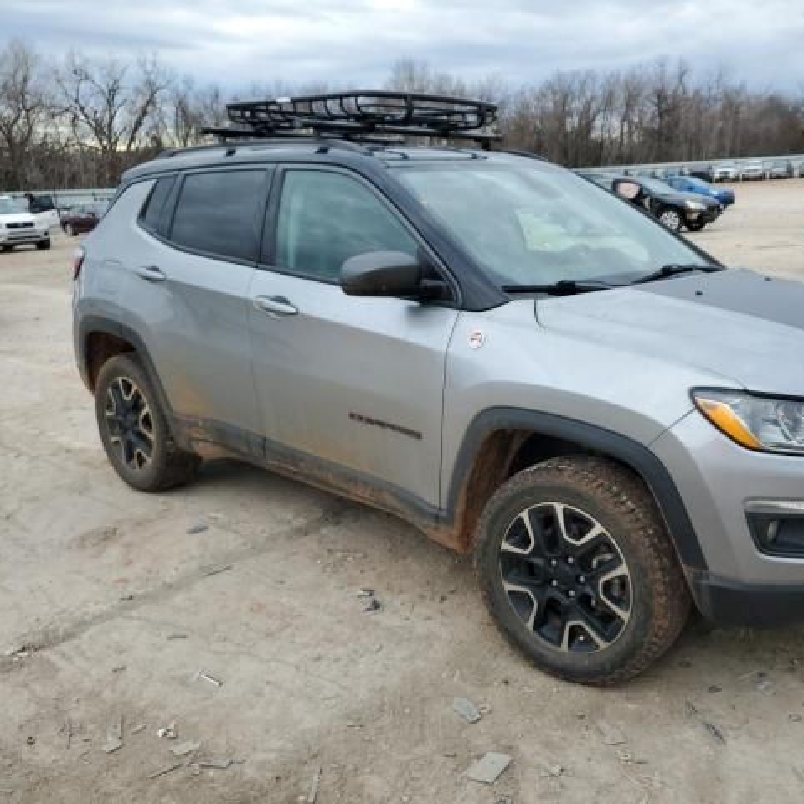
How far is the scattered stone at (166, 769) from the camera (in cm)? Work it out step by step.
Edge pixels: (149, 777), (184, 764)
Real span ~ 11.2 cm
Apparent span = sqrt((184 - 149)**2 + (777 - 764)**2) = 37 px
Focal length ~ 870 px
Depth = focal length * real span / apparent span = 870 * 11.2 / 37 = 263.4 cm
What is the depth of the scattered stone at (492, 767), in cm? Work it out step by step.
Edge pixels: (501, 752), (475, 781)
Real span ~ 11.4 cm
Apparent span = sqrt((501 - 475)**2 + (781 - 752)**2) = 39 px
Depth = focal length * real span / apparent span = 870 * 11.4 / 39 = 254.3 cm
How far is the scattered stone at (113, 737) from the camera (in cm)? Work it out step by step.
Edge pixels: (120, 718), (107, 753)
Real span ~ 11.6 cm
Apparent span = sqrt((120 - 107)**2 + (753 - 718)**2) = 37 px
Depth = focal length * real span / apparent span = 870 * 11.6 / 37 = 272.8 cm
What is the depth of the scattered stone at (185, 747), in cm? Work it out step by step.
Edge pixels: (170, 751), (200, 745)
Real span ~ 9.5 cm
Apparent span = sqrt((200 - 170)**2 + (751 - 745)**2) = 31 px
Depth = focal length * real span / apparent span = 870 * 9.5 / 31 = 266.6 cm
